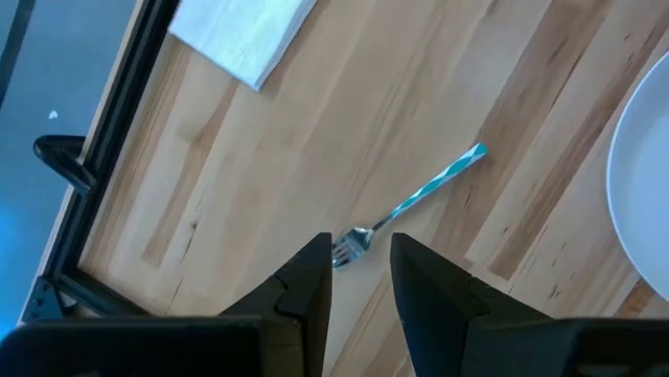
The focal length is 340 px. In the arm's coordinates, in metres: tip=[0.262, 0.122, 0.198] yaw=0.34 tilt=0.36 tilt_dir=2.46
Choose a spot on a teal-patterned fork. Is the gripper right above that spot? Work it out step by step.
Teal-patterned fork: at (351, 245)
Going straight down, the gripper lands at: (392, 202)
Error right in the image ≈ -0.038 m
Error up in the image ≈ -0.041 m
Image right, in the arm's axes = (cos(yaw), sin(yaw)) = (cos(0.34), sin(0.34)) = (0.943, 0.333)
Image up, in the arm's axes = (-sin(yaw), cos(yaw)) = (-0.333, 0.943)
Move = error right × image right + error up × image up = -0.038 × (0.943, 0.333) + (-0.041) × (-0.333, 0.943) = (-0.022, -0.051) m
Target = tip + move = (0.262, 0.122) + (-0.022, -0.051) = (0.240, 0.071) m
Length of the move = √((-0.022)² + (-0.051)²) = 0.056 m
Lined up (within 0.02 m)? 0.056 ≥ 0.02, so no
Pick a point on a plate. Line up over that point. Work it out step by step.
Plate: at (638, 169)
Going straight down, the gripper lands at: (392, 202)
Error right in the image ≈ 0.203 m
Error up in the image ≈ 0.031 m
Image right, in the arm's axes = (cos(yaw), sin(yaw)) = (cos(0.34), sin(0.34)) = (0.943, 0.333)
Image up, in the arm's axes = (-sin(yaw), cos(yaw)) = (-0.333, 0.943)
Move = error right × image right + error up × image up = 0.203 × (0.943, 0.333) + 0.031 × (-0.333, 0.943) = (0.181, 0.097) m
Target = tip + move = (0.262, 0.122) + (0.181, 0.097) = (0.443, 0.219) m
Length of the move = √(0.181² + 0.097²) = 0.205 m
Lined up already (within 0.02 m)? 0.205 ≥ 0.02, so no
